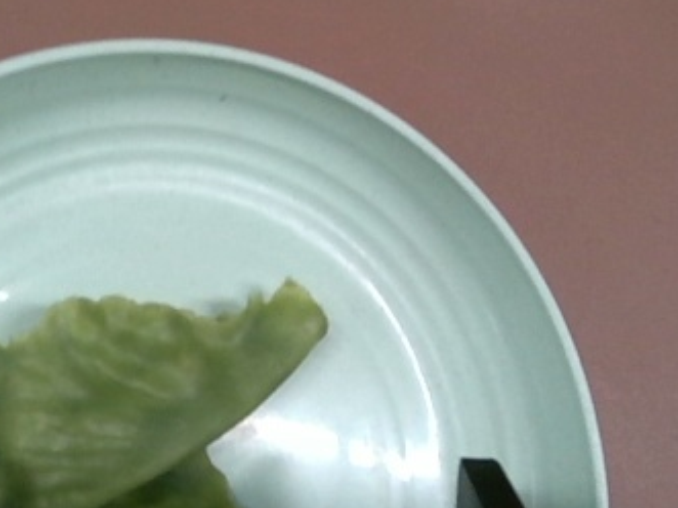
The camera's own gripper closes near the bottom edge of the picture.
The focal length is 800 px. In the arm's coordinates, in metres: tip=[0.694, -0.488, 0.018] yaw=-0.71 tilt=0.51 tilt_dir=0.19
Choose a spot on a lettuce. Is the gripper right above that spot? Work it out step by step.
Lettuce: at (87, 482)
Spot straight below the gripper: (221, 494)
Gap right in the image: about -0.028 m
Gap up in the image: about 0.004 m
Image right, in the arm's axes = (cos(yaw), sin(yaw)) = (cos(-0.71), sin(-0.71)) = (0.758, -0.652)
Image up, in the arm's axes = (-sin(yaw), cos(yaw)) = (0.652, 0.758)
Move = gap right * image right + gap up * image up = -0.028 * (0.758, -0.652) + 0.004 * (0.652, 0.758) = (-0.019, 0.021) m
Goal = tip + move = (0.694, -0.488) + (-0.019, 0.021) = (0.675, -0.467) m
Distance to move = sqrt((-0.019)^2 + 0.021^2) = 0.028 m
Lined up (within 0.02 m)? 0.028 >= 0.02, so no
